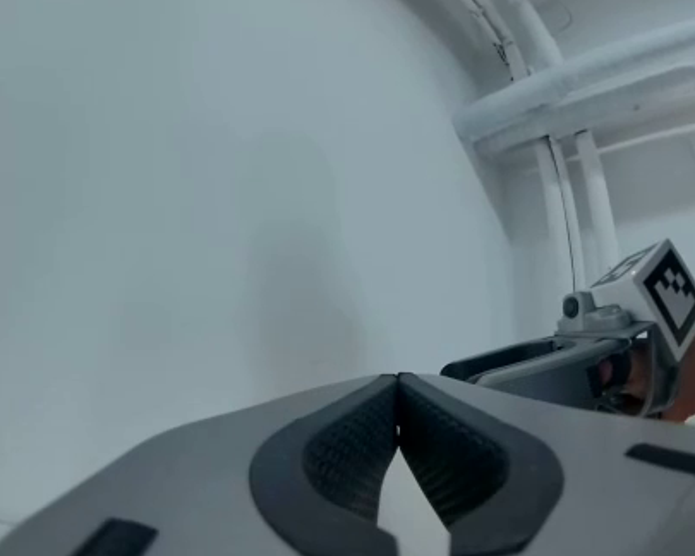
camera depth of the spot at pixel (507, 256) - 1.166 m
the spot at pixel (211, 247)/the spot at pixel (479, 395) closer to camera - the spot at pixel (479, 395)
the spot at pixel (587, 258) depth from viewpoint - 0.789 m
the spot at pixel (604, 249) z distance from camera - 0.689 m
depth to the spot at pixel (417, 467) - 0.093 m
